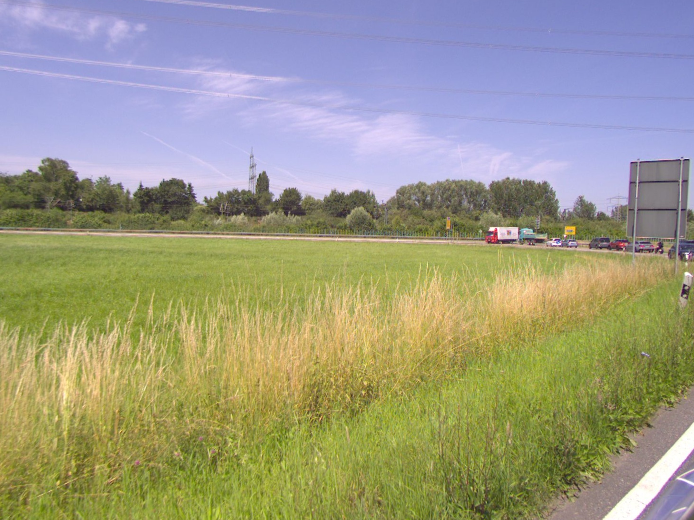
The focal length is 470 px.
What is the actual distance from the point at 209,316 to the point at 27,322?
4.66 meters

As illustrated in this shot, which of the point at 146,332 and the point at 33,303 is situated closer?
the point at 146,332

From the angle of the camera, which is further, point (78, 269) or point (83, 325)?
point (78, 269)

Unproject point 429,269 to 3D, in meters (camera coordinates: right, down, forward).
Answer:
(5.50, 0.59, 32.30)

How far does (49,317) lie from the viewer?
1327cm

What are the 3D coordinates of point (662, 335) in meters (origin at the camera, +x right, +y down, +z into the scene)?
(4.22, 0.97, 6.72)

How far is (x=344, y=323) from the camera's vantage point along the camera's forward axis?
14.0 metres

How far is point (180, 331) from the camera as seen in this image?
12.1m

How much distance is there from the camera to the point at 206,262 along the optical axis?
31.7 meters

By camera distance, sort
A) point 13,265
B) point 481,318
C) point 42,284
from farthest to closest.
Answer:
point 13,265
point 42,284
point 481,318

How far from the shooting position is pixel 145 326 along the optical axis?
38.6 feet

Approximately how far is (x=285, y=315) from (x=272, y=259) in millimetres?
22046

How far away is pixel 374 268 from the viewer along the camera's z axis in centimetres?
3263

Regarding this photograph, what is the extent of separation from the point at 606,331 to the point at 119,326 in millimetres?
11189

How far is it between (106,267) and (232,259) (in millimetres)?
10263

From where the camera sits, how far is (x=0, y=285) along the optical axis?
18127mm

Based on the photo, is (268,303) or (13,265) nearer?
(268,303)

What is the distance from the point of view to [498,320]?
664cm

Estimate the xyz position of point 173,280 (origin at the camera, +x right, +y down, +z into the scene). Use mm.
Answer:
(-8153, 921, 21681)

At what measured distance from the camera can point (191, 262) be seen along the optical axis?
31.4 meters

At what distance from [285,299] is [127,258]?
18.3 m

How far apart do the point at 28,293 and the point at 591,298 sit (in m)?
18.1

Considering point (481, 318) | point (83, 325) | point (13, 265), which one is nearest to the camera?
point (481, 318)
